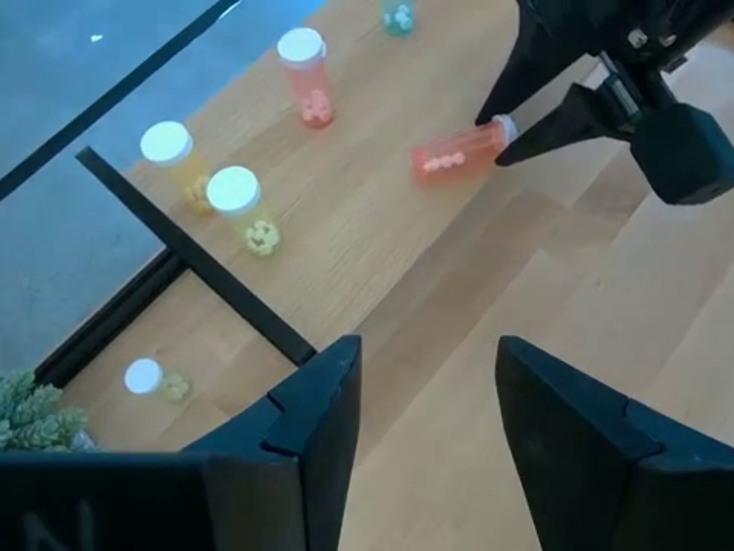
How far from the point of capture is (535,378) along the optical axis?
0.083 m

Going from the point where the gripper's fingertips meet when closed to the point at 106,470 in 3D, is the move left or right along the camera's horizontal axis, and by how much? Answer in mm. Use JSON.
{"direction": "left", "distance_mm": 32}

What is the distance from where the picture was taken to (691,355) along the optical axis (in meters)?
0.402

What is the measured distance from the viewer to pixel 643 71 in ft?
0.818

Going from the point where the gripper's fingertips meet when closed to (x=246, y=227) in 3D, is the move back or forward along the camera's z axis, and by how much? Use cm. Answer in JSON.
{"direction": "forward", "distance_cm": 18.4}

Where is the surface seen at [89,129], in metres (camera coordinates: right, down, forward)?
(-0.883, -0.465, 1.597)

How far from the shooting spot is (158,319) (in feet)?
1.520

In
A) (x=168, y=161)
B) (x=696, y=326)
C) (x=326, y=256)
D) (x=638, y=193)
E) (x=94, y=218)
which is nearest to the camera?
(x=168, y=161)

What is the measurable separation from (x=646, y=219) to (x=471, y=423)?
0.255m

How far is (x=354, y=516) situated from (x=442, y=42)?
36.6 centimetres

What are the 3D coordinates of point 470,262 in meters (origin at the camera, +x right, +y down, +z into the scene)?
(0.095, -0.012, 0.453)

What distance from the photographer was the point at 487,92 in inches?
13.77

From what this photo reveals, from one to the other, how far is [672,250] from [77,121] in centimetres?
172.8

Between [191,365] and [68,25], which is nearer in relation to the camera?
[191,365]

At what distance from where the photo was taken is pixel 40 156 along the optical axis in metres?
1.531

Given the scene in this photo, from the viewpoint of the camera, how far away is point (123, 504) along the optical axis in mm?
36

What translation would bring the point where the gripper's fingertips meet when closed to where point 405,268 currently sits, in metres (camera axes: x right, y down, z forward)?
(0.010, -0.024, 0.190)

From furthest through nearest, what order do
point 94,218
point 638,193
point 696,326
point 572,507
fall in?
point 94,218 → point 638,193 → point 696,326 → point 572,507

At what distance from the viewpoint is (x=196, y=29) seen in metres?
1.747

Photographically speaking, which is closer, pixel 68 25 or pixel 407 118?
pixel 407 118

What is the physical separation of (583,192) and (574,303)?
4.63 inches

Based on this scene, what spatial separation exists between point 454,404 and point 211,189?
258 mm

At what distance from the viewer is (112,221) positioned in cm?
137.4

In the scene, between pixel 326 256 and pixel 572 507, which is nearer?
pixel 572 507

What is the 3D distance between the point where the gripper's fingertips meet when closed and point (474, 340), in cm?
32.6

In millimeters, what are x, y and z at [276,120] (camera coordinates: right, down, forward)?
(-64, -109, 351)

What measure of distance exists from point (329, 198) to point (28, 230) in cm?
140.0
